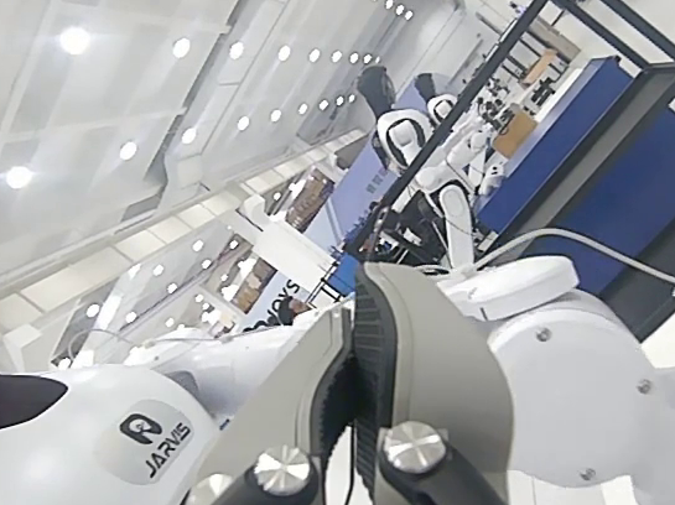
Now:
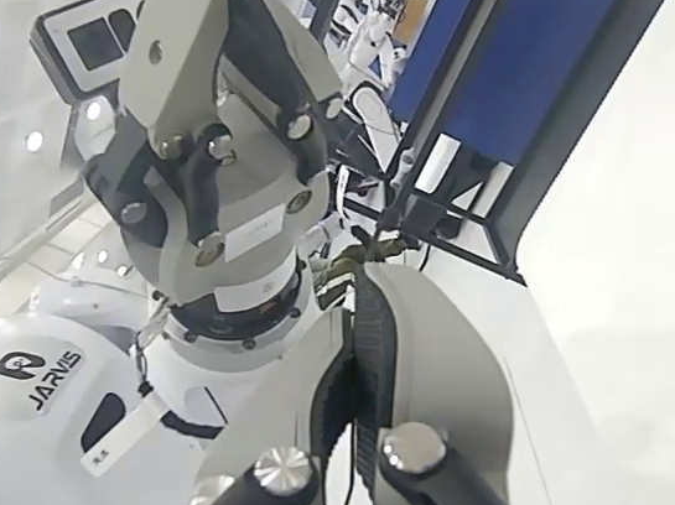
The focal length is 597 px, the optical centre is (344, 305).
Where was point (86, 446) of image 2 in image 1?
out of view
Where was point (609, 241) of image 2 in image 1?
out of view
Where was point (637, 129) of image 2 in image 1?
out of view
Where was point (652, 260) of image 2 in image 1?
out of view
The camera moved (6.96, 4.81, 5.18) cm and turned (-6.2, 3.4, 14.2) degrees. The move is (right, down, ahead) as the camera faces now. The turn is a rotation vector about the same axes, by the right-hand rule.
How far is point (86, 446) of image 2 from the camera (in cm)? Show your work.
Same point in image 1: out of view, so can't triangulate
Depth by eye ~ 43.5 cm
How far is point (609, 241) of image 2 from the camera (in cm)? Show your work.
Same point in image 1: out of view, so can't triangulate
Depth by eye ~ 63.5 cm
